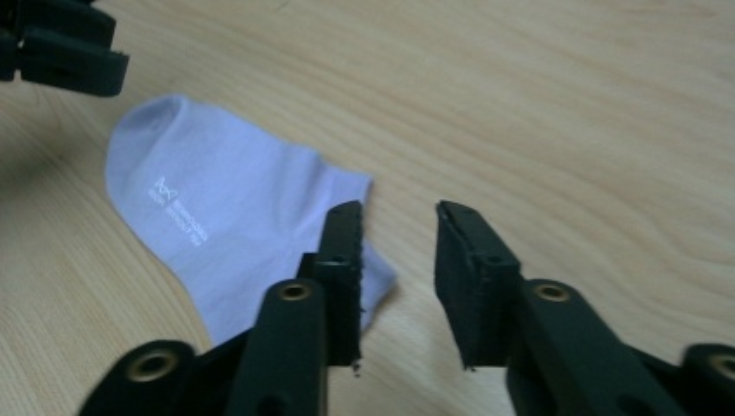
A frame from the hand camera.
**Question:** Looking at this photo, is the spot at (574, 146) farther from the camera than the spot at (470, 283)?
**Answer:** yes

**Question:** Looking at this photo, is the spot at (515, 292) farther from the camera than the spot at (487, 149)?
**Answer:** no

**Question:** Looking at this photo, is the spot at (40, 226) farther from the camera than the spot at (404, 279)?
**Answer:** yes

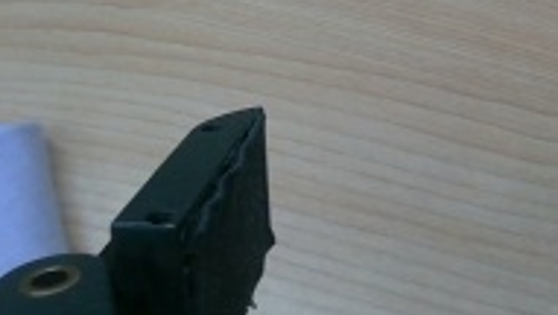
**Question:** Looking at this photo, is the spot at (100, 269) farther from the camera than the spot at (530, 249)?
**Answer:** no

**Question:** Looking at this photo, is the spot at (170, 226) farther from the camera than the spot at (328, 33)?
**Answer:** no

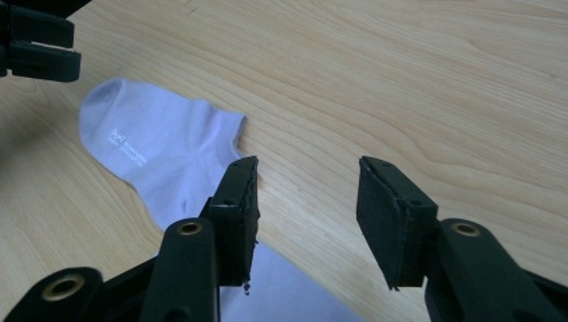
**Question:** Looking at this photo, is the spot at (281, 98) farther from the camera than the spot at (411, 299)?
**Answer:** yes

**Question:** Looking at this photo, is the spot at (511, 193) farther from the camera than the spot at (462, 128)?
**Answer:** no

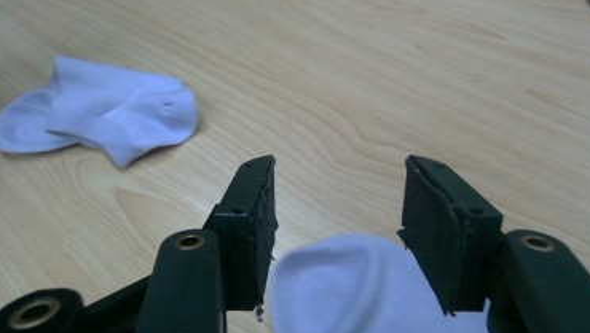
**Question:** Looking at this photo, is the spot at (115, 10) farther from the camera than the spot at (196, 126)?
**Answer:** yes

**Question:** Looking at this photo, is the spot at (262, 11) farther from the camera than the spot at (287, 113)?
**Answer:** yes

